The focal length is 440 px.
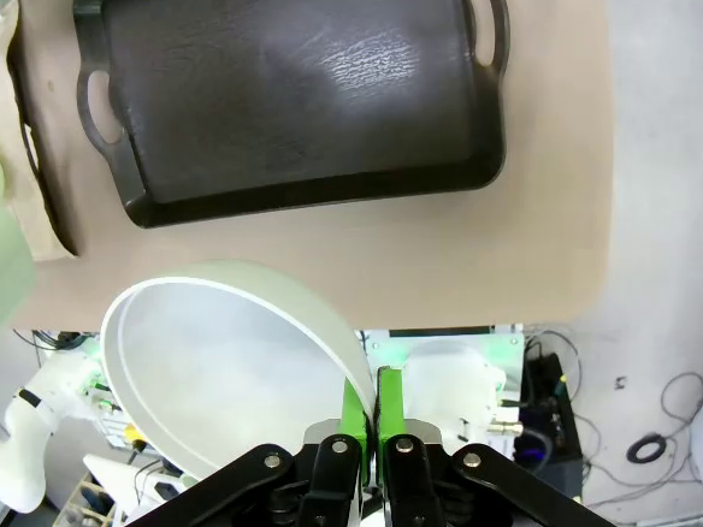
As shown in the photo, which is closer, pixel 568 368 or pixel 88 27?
pixel 88 27

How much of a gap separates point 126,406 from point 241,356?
0.180 feet

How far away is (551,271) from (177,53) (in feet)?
1.40

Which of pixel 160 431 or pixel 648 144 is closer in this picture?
pixel 160 431

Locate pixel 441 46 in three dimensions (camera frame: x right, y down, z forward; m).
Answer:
(0.073, -0.181, 0.328)

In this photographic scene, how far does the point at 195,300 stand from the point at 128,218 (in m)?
0.38

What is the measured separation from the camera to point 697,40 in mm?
891

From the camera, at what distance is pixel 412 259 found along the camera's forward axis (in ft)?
1.42

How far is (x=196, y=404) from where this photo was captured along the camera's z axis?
0.18 metres

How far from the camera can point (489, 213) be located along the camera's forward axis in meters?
0.39

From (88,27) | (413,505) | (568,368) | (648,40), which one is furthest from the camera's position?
(568,368)

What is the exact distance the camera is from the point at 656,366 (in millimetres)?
1432

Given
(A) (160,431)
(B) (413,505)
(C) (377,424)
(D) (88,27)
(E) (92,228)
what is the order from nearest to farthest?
1. (B) (413,505)
2. (C) (377,424)
3. (A) (160,431)
4. (D) (88,27)
5. (E) (92,228)

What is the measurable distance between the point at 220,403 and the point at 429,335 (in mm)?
494

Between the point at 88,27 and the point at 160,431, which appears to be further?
the point at 88,27

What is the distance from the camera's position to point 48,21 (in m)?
0.37

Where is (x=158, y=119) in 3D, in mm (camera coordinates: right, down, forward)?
(-199, -149, 407)

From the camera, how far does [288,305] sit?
0.399 ft

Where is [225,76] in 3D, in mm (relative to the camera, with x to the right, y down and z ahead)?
(-118, -175, 374)

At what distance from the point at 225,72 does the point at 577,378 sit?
1665 millimetres

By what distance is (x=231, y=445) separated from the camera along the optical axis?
0.18 metres

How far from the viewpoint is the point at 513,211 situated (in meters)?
0.39

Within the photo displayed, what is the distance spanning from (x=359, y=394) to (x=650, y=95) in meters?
1.37
